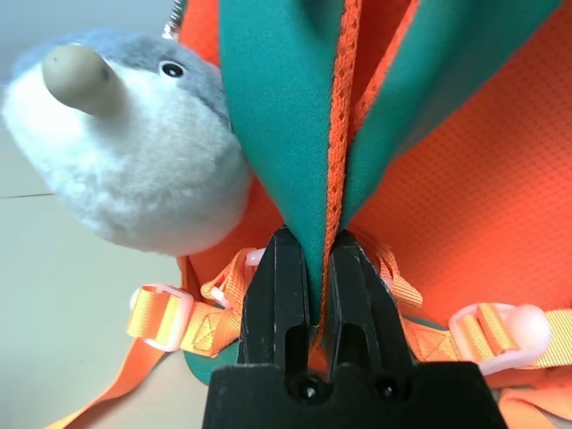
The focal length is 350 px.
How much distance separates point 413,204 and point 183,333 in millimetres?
118

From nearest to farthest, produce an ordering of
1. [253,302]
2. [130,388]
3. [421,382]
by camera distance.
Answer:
[421,382], [253,302], [130,388]

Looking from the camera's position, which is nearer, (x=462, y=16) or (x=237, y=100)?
(x=462, y=16)

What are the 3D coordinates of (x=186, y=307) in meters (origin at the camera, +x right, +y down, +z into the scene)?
(-0.044, 0.045, 0.167)

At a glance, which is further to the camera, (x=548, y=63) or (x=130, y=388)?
(x=130, y=388)

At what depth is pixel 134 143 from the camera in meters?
0.104

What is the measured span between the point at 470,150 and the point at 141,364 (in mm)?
217

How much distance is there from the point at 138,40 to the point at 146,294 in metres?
0.109

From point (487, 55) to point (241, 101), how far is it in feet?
0.201

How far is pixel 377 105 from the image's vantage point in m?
0.084

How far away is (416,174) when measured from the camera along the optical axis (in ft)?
0.424

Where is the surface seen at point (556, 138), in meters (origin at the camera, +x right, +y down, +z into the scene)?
(0.096, -0.025, 0.117)

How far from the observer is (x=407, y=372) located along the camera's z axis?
2.46 inches

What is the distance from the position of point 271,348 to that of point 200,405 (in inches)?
6.59

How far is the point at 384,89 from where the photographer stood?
82 millimetres

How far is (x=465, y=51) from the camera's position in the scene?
0.249 feet

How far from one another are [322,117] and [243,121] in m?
0.025

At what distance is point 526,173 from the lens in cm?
12.5

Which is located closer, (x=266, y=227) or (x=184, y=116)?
(x=184, y=116)

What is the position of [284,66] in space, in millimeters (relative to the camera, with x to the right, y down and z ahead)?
(2, -35, 84)

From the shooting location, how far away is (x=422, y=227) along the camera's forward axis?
140 millimetres

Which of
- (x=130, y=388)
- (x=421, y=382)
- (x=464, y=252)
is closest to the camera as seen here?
(x=421, y=382)

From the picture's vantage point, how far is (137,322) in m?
0.163
